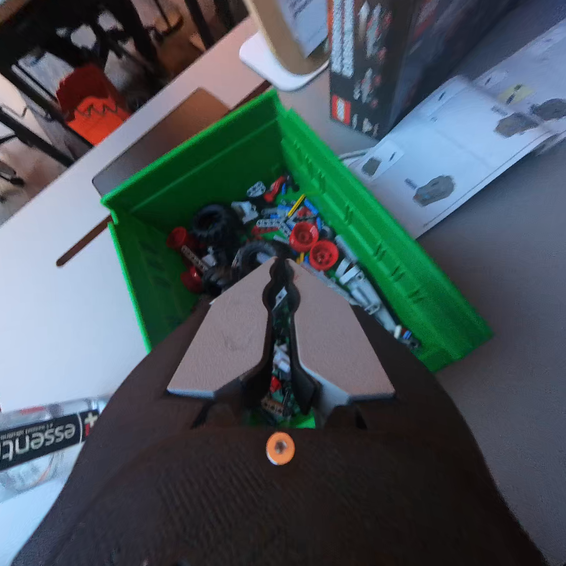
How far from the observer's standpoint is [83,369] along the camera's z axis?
31.2 centimetres

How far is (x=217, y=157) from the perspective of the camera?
0.262m

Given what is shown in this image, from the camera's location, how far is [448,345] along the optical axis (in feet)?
0.604

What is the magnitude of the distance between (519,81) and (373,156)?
19.3cm

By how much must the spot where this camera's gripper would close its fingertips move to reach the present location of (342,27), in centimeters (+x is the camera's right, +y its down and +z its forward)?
(5.9, -23.5, 8.1)

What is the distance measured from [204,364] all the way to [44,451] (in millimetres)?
259

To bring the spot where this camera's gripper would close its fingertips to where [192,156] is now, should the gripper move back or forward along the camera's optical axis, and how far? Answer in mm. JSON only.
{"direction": "forward", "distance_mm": 99}

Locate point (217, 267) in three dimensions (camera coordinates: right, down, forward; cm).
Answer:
(-7.1, -1.7, 25.9)

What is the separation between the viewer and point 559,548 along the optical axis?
0.180 metres

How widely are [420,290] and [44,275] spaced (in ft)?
1.685

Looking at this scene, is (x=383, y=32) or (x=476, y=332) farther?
(x=383, y=32)

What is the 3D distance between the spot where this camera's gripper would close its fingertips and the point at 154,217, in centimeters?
21.3

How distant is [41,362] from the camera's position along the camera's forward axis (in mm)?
329

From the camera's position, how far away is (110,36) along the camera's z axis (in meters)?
1.647

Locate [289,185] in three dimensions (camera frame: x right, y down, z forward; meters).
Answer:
(0.009, -0.130, 0.317)

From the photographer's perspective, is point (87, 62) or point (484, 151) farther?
point (87, 62)

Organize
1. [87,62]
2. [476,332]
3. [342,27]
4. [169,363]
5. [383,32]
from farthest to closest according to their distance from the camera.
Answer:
[87,62] > [342,27] > [383,32] > [476,332] > [169,363]

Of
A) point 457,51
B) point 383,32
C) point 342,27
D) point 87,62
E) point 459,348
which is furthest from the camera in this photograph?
point 87,62

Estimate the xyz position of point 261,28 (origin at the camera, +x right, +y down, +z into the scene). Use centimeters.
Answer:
(-2.3, -26.9, 25.0)

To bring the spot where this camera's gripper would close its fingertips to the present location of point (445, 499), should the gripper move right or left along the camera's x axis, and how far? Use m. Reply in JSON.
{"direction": "right", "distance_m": 0.030}

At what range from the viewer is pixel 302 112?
353 mm

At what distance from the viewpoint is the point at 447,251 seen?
25.6 cm

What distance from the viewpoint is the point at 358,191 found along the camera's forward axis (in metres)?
0.187

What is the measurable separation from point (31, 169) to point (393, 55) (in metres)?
2.521

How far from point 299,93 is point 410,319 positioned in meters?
0.367

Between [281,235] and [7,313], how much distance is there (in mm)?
440

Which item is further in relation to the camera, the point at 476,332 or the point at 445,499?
the point at 476,332
